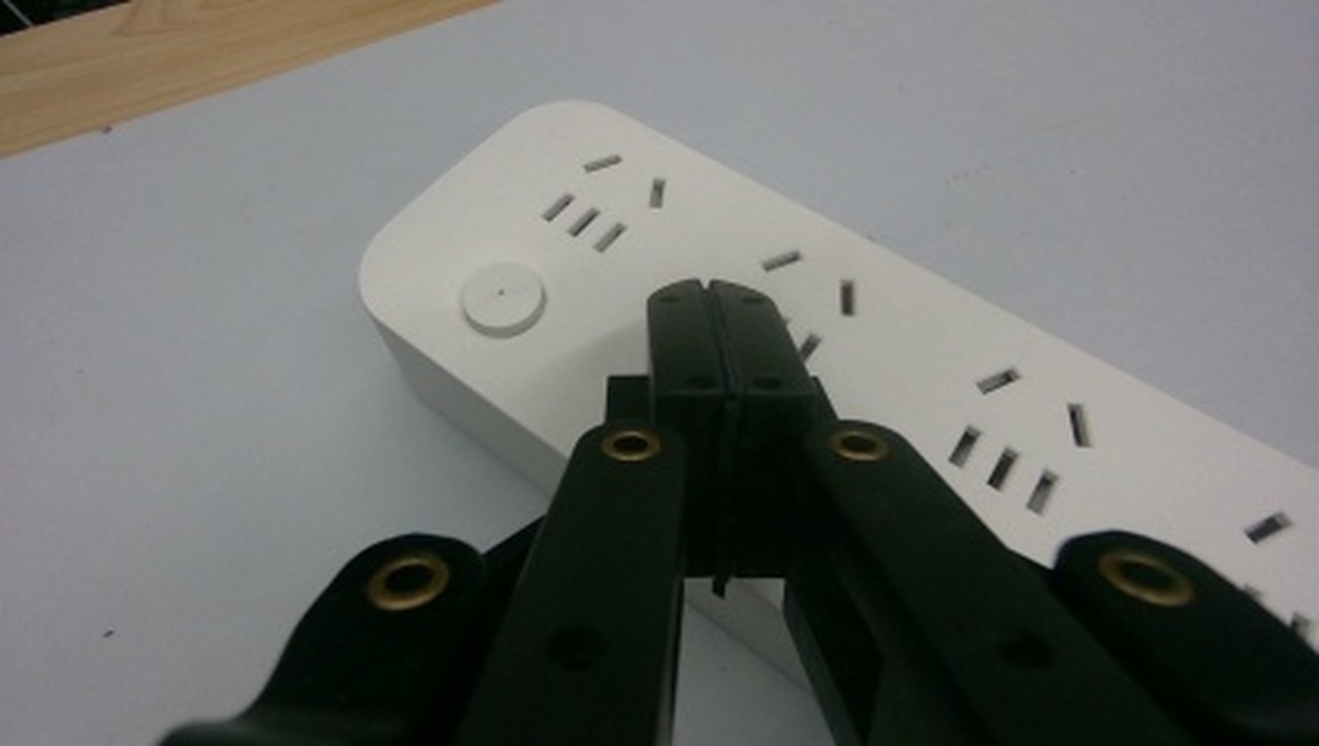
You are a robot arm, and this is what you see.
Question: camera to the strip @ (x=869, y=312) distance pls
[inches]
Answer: The depth is 4.8 in.

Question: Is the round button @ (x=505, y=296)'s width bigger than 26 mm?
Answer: No.

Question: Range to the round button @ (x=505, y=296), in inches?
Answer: About 4.7 in.

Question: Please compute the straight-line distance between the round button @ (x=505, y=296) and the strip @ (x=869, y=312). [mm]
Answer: The distance is about 65 mm.

